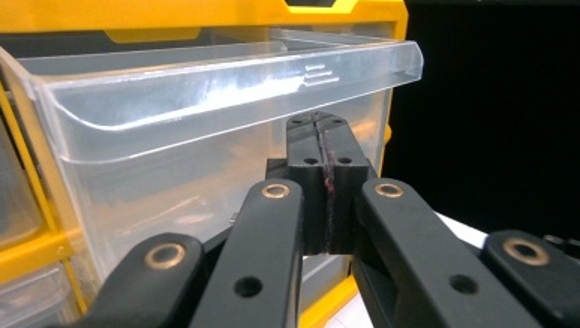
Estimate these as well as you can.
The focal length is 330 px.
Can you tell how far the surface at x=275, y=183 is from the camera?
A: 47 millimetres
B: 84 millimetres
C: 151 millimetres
B
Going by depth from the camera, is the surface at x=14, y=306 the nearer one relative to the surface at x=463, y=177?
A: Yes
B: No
A
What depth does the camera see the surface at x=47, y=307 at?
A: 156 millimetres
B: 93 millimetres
A
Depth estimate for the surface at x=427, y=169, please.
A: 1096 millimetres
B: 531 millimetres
A
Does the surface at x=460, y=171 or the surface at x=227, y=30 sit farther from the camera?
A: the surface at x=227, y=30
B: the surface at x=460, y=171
B
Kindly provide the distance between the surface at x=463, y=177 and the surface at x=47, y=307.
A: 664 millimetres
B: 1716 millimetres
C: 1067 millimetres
C
